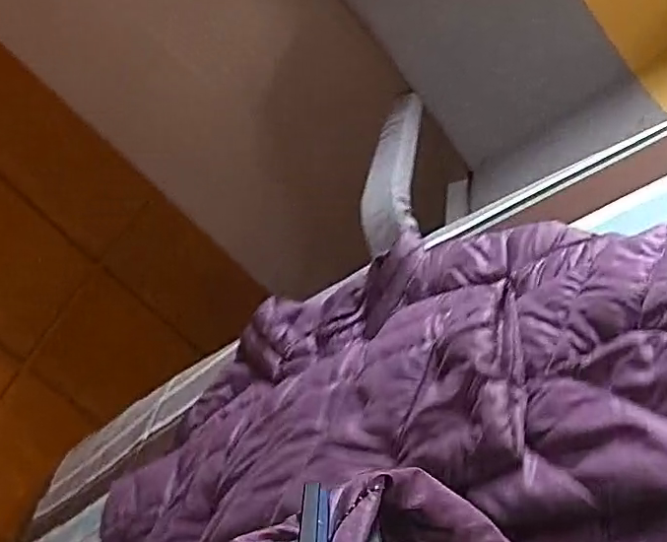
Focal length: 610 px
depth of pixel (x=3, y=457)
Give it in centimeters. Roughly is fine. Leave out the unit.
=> 115
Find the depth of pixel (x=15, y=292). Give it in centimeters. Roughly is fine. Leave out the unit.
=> 133
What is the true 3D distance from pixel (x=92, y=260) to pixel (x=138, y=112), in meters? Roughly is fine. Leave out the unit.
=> 0.46
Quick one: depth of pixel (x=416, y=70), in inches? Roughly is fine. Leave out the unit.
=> 43
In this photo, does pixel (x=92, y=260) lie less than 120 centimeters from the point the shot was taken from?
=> nope
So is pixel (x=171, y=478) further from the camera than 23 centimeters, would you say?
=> yep
